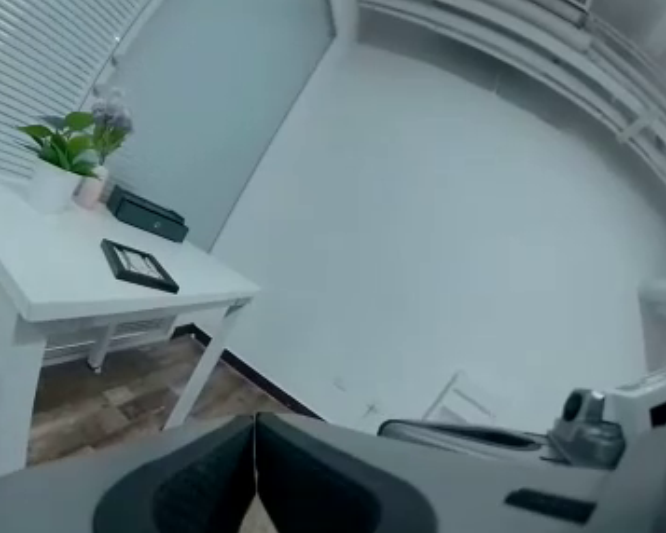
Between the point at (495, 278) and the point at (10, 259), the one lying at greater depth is the point at (495, 278).
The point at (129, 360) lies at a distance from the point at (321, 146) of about 168cm.
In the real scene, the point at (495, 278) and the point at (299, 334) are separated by 123cm, point to point.
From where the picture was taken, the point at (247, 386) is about 164cm away.
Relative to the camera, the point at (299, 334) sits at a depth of 168cm.
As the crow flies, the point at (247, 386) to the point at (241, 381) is 5cm.
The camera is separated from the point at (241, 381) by 165cm.
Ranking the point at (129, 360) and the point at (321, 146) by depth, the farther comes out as the point at (321, 146).
